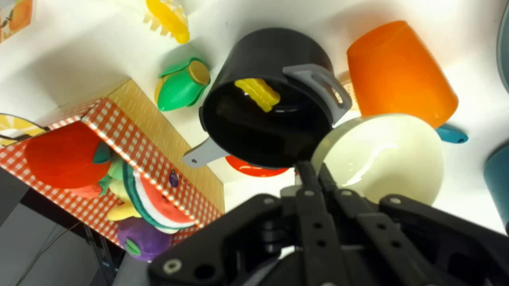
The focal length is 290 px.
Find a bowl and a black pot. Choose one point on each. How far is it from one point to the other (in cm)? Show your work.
Bowl: pixel (384, 154), depth ≈ 19.5 cm
Black pot: pixel (254, 128), depth ≈ 32.4 cm
Offset across the image ≈ 9.0 cm
Depth offset = 32.4 - 19.5 = 12.9 cm
Total distance = sqrt(offset across the image^2 + depth offset^2) = sqrt(9.0^2 + 12.9^2) = 15.7 cm
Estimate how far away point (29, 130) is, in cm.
28.0
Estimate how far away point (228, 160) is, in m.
0.411
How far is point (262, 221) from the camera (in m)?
0.111
